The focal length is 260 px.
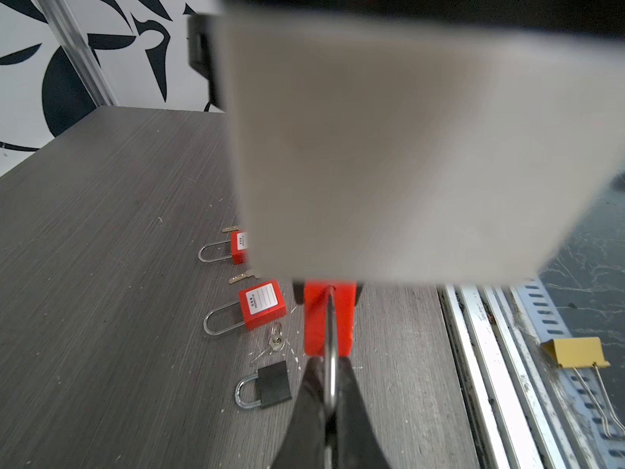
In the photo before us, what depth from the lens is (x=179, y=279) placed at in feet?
1.121

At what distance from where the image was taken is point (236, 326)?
0.295 meters

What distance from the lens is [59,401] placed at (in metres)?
0.262

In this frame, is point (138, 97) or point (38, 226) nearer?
point (38, 226)

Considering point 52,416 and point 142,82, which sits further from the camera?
point 142,82

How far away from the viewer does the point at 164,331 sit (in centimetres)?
30.0

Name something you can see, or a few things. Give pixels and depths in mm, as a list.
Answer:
- labelled red padlock (263, 304): 295 mm
- closed black padlock (274, 385): 253 mm
- brass key (240, 277): 341 mm
- steel shackle (330, 332): 89 mm

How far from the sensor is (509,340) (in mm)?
283

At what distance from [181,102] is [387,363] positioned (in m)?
0.736

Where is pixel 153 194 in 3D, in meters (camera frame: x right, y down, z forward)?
(-0.260, -0.063, 0.444)

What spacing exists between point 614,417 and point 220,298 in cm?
41.0

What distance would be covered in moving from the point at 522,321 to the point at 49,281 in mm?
568

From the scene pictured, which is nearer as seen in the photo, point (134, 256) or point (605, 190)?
point (134, 256)

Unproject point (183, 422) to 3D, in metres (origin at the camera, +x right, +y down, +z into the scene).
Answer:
(-0.114, 0.157, 0.248)

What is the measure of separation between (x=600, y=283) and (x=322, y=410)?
1.460 ft

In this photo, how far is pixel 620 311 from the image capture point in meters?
0.296

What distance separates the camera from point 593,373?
25.7cm

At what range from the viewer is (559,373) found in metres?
0.259
